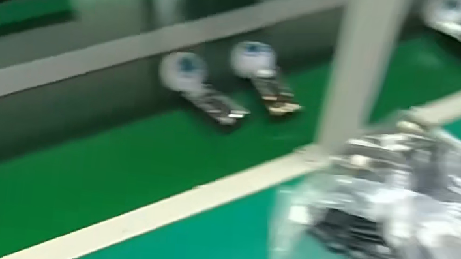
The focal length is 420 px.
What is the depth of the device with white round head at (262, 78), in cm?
71.9
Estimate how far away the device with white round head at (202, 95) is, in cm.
69.0
